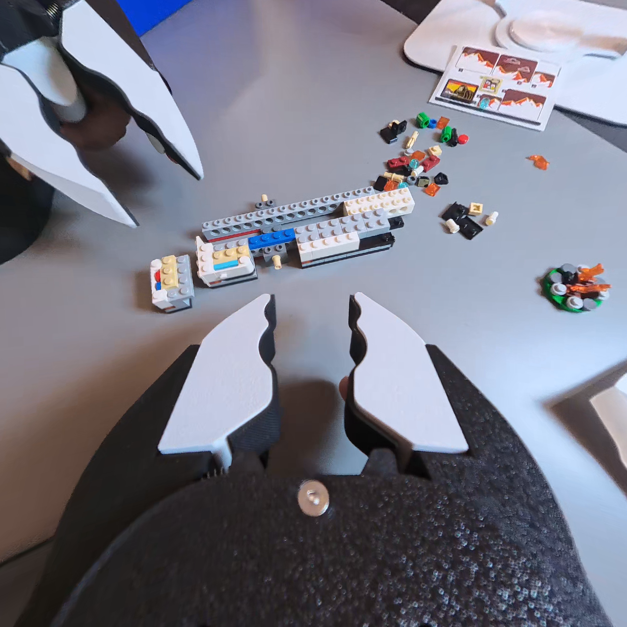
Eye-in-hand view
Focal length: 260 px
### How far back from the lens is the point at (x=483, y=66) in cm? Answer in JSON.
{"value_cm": 24.5}

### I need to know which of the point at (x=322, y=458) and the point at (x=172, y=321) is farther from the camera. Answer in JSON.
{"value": "point at (x=172, y=321)"}

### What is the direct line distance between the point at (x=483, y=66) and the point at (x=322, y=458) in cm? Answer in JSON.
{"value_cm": 36.1}

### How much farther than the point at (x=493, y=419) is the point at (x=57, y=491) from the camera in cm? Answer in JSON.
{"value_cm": 8.0}

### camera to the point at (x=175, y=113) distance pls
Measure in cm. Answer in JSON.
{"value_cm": 15.3}

